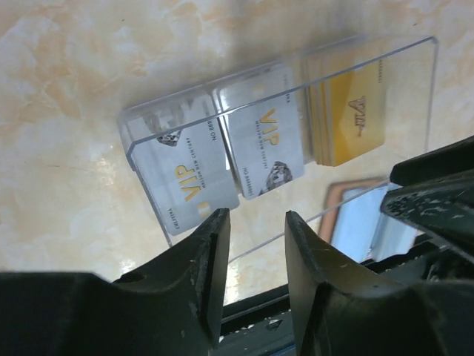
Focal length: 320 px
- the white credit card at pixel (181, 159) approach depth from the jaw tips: 6 cm.
